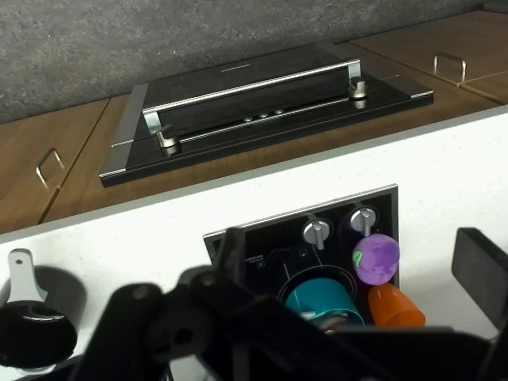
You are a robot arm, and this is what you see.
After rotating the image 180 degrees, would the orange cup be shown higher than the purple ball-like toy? Yes
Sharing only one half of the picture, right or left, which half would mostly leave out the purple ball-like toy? Left
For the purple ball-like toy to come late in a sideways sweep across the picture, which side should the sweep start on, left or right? Left
